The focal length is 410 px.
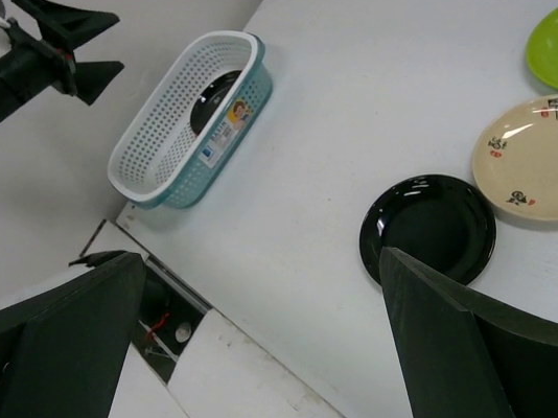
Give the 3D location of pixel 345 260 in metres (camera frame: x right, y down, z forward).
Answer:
(0.082, 0.064, 0.514)

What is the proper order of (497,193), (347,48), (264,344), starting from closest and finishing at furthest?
(497,193) → (264,344) → (347,48)

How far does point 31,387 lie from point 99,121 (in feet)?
2.684

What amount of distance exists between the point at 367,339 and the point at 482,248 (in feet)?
0.508

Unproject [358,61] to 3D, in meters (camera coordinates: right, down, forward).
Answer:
(0.128, -0.238, 0.662)

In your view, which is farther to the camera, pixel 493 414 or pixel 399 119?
pixel 399 119

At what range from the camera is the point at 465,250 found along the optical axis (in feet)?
1.413

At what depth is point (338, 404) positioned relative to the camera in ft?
1.448

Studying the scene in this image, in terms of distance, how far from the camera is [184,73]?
0.845 meters

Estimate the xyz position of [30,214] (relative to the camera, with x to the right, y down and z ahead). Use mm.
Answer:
(-470, 11, 772)

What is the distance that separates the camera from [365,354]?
0.450 metres

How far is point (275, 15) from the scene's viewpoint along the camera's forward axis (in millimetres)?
867

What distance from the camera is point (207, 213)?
0.703 meters

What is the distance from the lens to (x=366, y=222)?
0.501 meters

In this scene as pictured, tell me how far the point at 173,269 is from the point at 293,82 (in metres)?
0.384

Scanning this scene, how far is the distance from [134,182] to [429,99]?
21.73 inches

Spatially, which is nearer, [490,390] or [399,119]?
[490,390]

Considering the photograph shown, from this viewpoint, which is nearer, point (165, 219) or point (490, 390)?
point (490, 390)

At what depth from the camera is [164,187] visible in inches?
25.66

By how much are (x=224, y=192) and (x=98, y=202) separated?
322 millimetres

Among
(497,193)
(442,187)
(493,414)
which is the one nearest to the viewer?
(493,414)

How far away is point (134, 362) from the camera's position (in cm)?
64.2

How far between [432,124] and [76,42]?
45.0 centimetres
